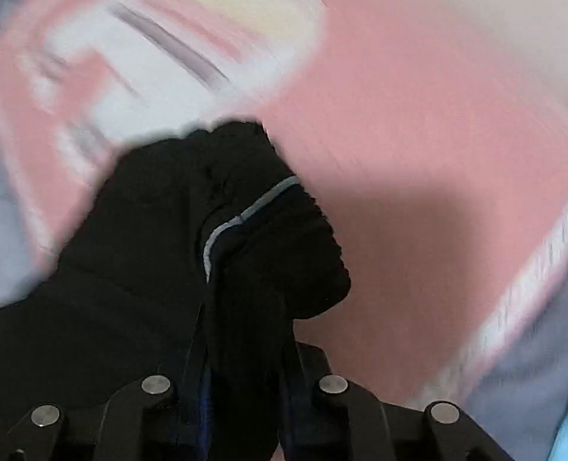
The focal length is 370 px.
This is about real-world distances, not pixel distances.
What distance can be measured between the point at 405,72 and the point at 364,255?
0.351ft

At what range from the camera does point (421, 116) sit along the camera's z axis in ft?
0.60

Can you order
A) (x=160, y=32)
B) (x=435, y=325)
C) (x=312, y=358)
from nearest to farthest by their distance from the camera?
(x=312, y=358) → (x=435, y=325) → (x=160, y=32)

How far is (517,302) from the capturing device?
172mm

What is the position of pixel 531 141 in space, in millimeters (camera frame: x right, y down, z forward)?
(151, -52, 179)

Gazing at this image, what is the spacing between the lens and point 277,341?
9.6 cm

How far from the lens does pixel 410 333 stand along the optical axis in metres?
0.17

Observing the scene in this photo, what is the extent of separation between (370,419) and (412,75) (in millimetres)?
184

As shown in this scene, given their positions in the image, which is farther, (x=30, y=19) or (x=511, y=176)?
(x=30, y=19)

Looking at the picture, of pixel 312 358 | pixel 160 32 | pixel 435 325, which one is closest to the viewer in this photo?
pixel 312 358

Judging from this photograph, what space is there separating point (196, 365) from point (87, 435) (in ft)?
0.11

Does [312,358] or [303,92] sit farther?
[303,92]

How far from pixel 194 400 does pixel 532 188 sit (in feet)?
0.67

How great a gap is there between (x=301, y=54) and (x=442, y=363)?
0.19 meters

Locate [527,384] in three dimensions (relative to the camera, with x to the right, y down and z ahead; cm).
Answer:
(16.7, 10.3, 19.0)

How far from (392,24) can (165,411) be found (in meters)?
0.23

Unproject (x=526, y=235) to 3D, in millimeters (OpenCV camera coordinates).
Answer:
(137, 3, 173)

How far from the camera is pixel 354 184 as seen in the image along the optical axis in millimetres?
182

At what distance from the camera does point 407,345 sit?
0.569 ft

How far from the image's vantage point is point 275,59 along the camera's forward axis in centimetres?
20.2

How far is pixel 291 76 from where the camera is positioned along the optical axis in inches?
7.76

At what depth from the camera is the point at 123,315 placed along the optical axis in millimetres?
177
